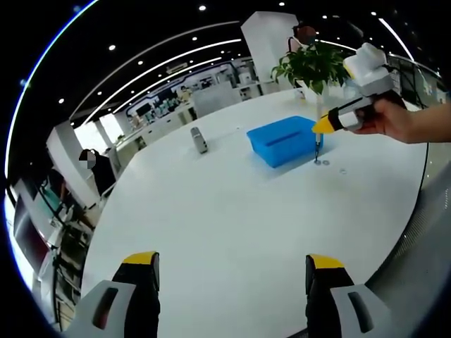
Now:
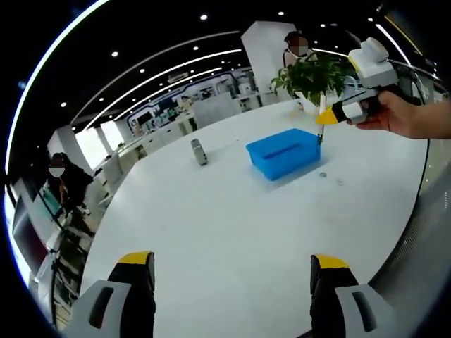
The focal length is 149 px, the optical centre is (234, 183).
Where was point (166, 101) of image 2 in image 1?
[165, 91]
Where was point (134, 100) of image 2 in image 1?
[132, 92]
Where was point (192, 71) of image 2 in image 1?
[191, 61]
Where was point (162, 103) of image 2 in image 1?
[161, 94]
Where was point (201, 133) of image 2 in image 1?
[200, 121]
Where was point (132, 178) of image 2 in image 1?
[132, 169]
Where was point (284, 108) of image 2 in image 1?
[285, 96]
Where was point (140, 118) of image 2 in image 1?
[139, 110]
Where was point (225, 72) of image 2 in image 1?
[225, 61]
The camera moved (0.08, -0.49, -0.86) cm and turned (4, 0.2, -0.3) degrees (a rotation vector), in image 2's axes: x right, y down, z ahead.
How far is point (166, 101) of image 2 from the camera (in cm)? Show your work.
Match in image 1: (165, 91)
Lens distortion: too large to triangulate
Estimated depth: about 431.0 cm
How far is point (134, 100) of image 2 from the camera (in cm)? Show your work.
Match in image 1: (132, 92)
Lens distortion: too large to triangulate
Estimated depth: about 403.5 cm
